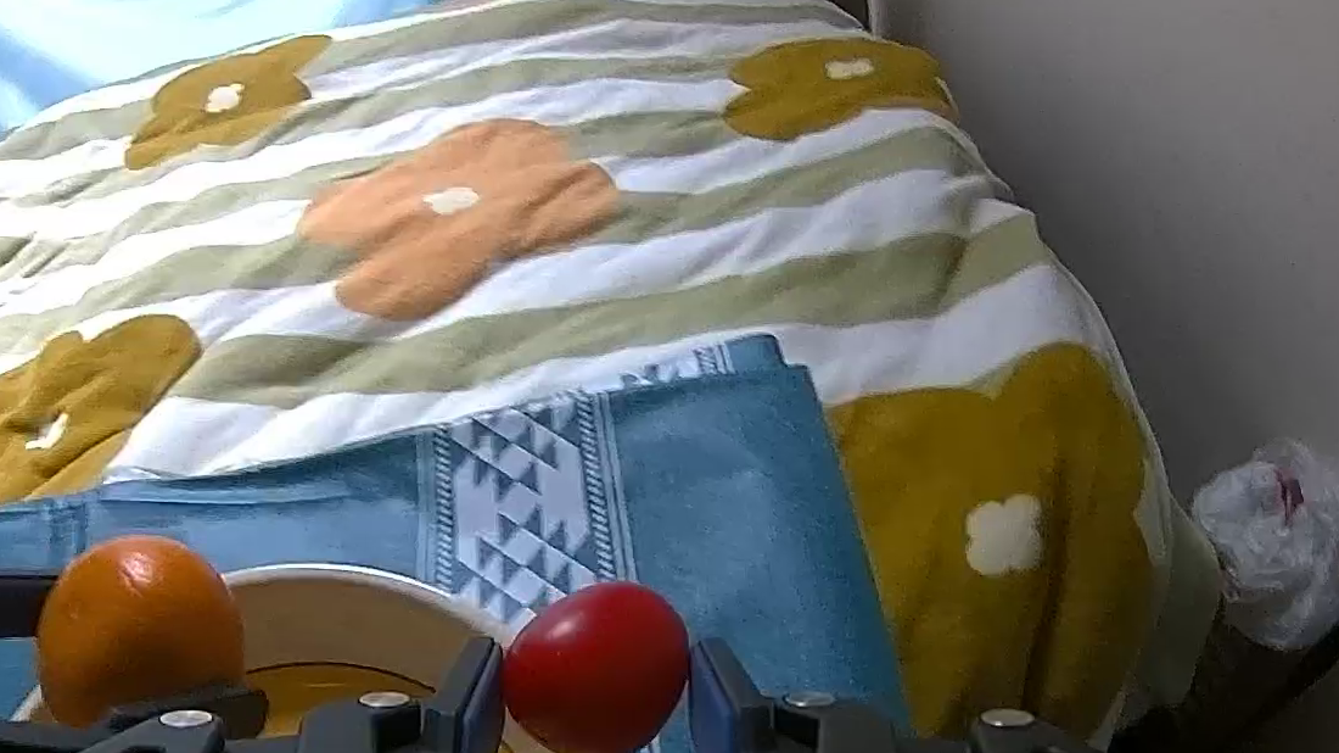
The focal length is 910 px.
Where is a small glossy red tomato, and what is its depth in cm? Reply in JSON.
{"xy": [594, 670], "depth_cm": 13.6}
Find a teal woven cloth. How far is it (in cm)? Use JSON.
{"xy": [696, 474], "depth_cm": 30.2}
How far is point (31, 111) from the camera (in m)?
1.371
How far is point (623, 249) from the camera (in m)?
0.725
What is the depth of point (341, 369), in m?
0.686
